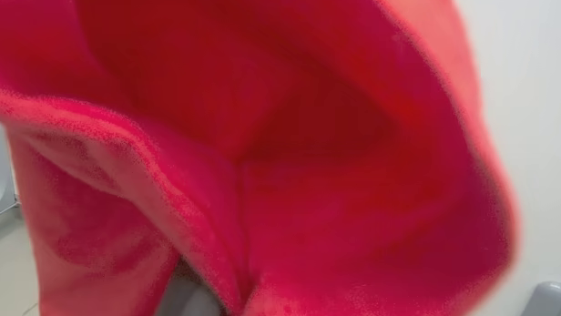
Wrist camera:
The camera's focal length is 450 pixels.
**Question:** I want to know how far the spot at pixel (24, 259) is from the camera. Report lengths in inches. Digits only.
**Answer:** 32.0

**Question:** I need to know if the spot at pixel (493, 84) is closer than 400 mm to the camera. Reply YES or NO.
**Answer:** NO.

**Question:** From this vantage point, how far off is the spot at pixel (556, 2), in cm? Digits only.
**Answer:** 49.9

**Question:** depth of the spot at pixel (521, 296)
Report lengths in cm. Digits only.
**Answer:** 64.2

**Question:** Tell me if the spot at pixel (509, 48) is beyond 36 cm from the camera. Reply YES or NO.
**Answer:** YES.

